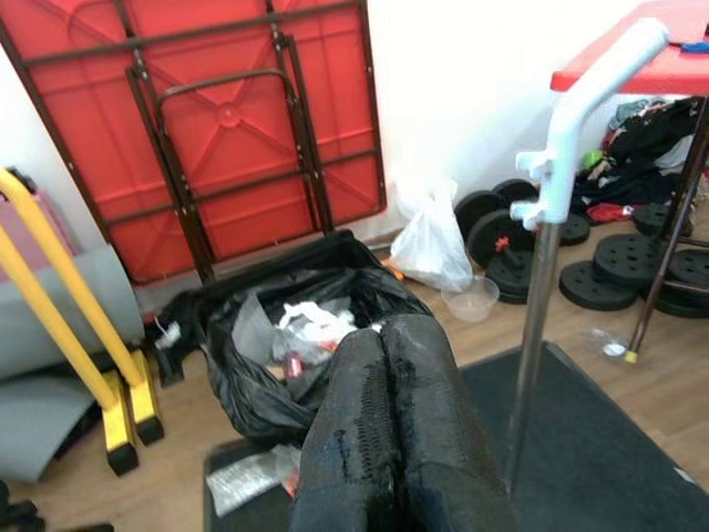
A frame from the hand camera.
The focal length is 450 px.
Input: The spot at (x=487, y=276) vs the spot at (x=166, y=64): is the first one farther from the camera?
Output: yes
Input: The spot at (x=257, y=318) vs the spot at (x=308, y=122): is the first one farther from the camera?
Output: no
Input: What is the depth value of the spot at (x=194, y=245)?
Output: Around 127 centimeters.
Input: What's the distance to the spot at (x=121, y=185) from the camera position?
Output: Close to 117 centimeters.
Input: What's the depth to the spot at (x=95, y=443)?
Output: 111 centimeters from the camera.
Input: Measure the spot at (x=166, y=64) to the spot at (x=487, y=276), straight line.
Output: Best guess: 105 centimeters.
